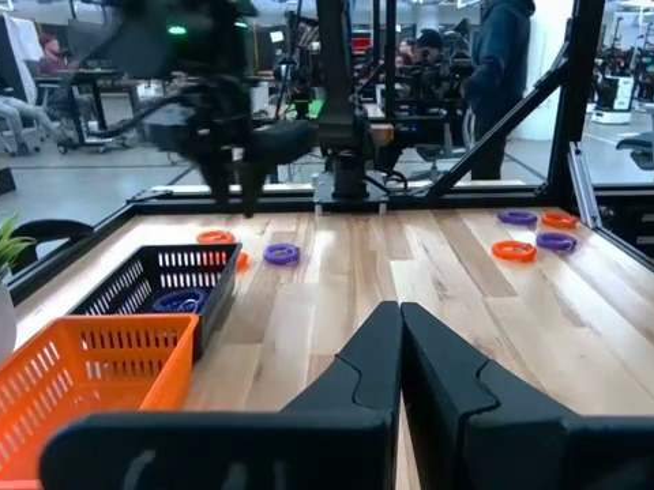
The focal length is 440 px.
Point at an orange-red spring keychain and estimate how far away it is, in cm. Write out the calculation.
Position in the image: (512, 251)
Endpoints: (492, 251), (536, 251)
Size in pixels = 536 - 492 = 44 px
Real size ≈ 5.5 cm
Depth = focal length * real size / size in pixels = 440 * 5.5 / 44 = 55.0 cm
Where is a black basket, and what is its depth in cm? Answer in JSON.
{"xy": [164, 270], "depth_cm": 48.8}
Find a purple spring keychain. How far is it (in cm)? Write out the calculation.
Position in the image: (282, 252)
Endpoints: (265, 254), (299, 254)
Size in pixels = 299 - 265 = 34 px
Real size ≈ 4.5 cm
Depth = focal length * real size / size in pixels = 440 * 4.5 / 34 = 58.2 cm
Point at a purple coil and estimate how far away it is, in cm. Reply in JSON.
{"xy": [521, 218], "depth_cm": 69.7}
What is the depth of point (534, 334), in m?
0.42
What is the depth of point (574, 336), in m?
0.41
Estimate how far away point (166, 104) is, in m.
0.39
